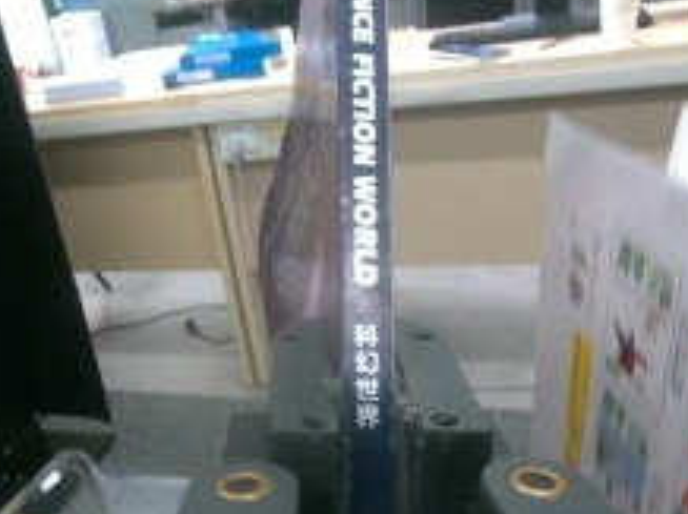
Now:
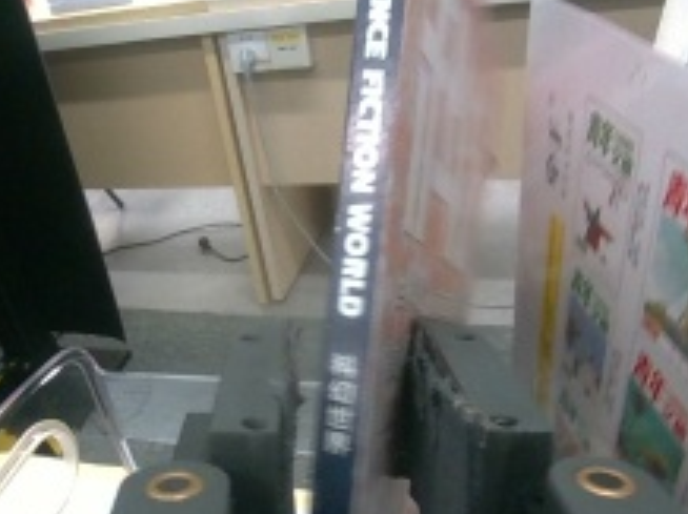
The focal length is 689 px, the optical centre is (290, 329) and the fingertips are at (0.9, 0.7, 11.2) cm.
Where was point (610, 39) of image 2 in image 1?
[634, 168]
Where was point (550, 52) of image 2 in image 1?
[569, 175]
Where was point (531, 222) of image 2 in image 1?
[551, 337]
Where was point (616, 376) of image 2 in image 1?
[660, 504]
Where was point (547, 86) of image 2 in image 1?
[568, 207]
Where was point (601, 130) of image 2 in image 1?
[633, 255]
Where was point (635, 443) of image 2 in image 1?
out of view
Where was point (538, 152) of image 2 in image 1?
[558, 269]
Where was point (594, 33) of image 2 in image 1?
[616, 161]
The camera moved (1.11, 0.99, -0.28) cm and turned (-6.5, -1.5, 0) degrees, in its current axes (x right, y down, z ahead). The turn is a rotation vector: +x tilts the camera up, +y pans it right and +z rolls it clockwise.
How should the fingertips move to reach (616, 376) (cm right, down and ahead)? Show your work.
Same point in image 1: (660, 504)
Lens distortion: small
Without the rotation = (660, 504) rotated by (6.5, 1.5, 0) degrees = (675, 425)
Shift in x = 675 - 616 = 59 px
Pixels from centre = 675 - 290 = 385 px
Depth = (focal length · move right - pixels from centre · move ahead) / shift = (689 · 1.11 - 385 · (-0.28)) / 59 = (764.79 - (-107.8)) / 59 = 872.59 / 59 = 14.8 cm
Right of the camera = (x - centre x) · depth / focal length = (616 - 290) · 14.8 / 689 = 7.0 cm
Down from the camera = (y - centre y) · depth / focal length = (376 - 329) · 14.8 / 689 = 1.0 cm
From the fingertips = (right, down, depth) - fingertips = (7.0, 1.0, 14.8) - (0.9, 0.7, 11.2) = (6.1, 0.3, 3.6) cm
Would the fingertips close on that exact spot? no
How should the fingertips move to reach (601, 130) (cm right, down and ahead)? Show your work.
Same point in image 1: (633, 255)
Lens distortion: small
Without the rotation = (633, 255) rotated by (6.5, 1.5, 0) degrees = (663, 173)
Shift in x = 663 - 601 = 62 px
Pixels from centre = 663 - 290 = 373 px
Depth = (focal length · move right - pixels from centre · move ahead) / shift = (689 · 1.11 - 373 · (-0.28)) / 62 = (764.79 - (-104.44)) / 62 = 869.23 / 62 = 14.0 cm
Right of the camera = (x - centre x) · depth / focal length = (601 - 290) · 14.0 / 689 = 6.3 cm
Down from the camera = (y - centre y) · depth / focal length = (130 - 329) · 14.0 / 689 = -4.0 cm
From the fingertips = (right, down, depth) - fingertips = (6.3, -4.0, 14.0) - (0.9, 0.7, 11.2) = (5.4, -4.7, 2.8) cm
Would the fingertips close on that exact spot? no
